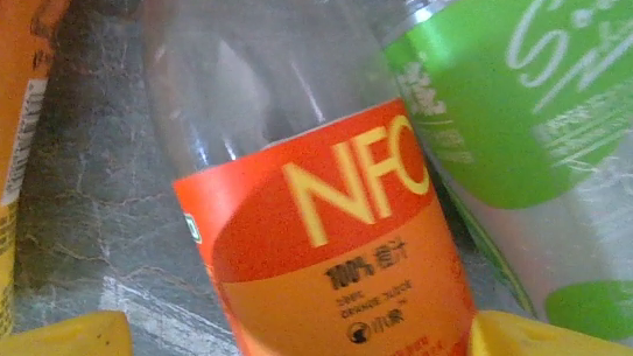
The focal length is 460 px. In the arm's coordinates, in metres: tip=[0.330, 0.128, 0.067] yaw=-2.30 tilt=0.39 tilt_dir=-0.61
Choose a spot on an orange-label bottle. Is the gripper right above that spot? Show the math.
Orange-label bottle: at (322, 235)
Where the gripper would land: (299, 332)
Gap right in the picture ≈ 0.005 m
Gap up in the picture ≈ 0.023 m
Picture right, in the arm's axes = (cos(yaw), sin(yaw)) = (cos(-2.30), sin(-2.30)) = (-0.666, -0.746)
Picture up, in the arm's axes = (-sin(yaw), cos(yaw)) = (0.746, -0.666)
Move = gap right × picture right + gap up × picture up = 0.005 × (-0.666, -0.746) + 0.023 × (0.746, -0.666) = (0.014, -0.019) m
Goal = tip + move = (0.330, 0.128) + (0.014, -0.019) = (0.344, 0.109) m
Distance to move = √(0.014² + (-0.019)²) = 0.024 m
Lined up (within 0.02 m)? 0.024 ≥ 0.02, so no
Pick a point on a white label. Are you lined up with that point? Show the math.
White label: at (37, 85)
Where the gripper would land: (299, 332)
Gap right in the picture ≈ -0.067 m
Gap up in the picture ≈ 0.053 m
Picture right, in the arm's axes = (cos(yaw), sin(yaw)) = (cos(-2.30), sin(-2.30)) = (-0.666, -0.746)
Picture up, in the arm's axes = (-sin(yaw), cos(yaw)) = (0.746, -0.666)
Move = gap right × picture right + gap up × picture up = -0.067 × (-0.666, -0.746) + 0.053 × (0.746, -0.666) = (0.084, 0.015) m
Goal = tip + move = (0.330, 0.128) + (0.084, 0.015) = (0.414, 0.143) m
Distance to move = √(0.084² + 0.015²) = 0.085 m
Lined up (within 0.02 m)? 0.085 ≥ 0.02, so no
